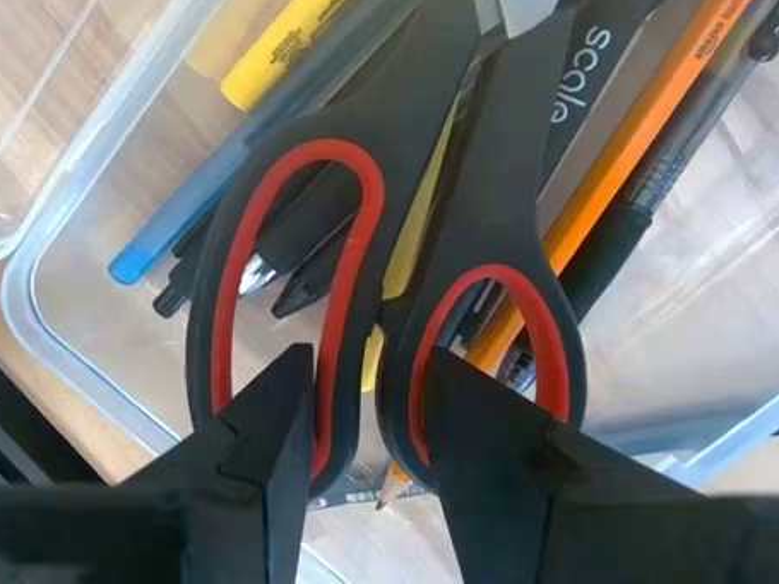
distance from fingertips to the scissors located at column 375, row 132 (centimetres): 4.6
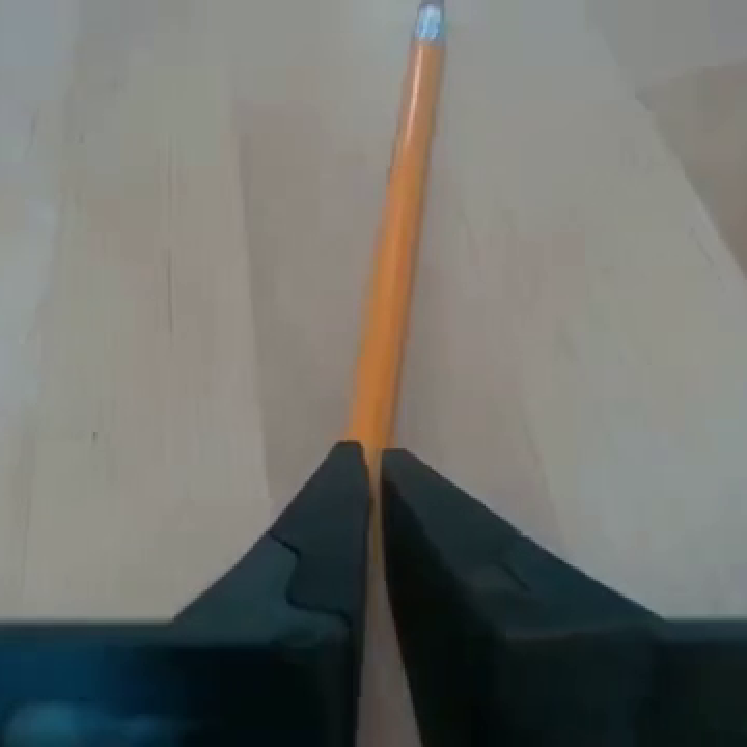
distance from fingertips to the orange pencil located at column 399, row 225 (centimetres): 4.6
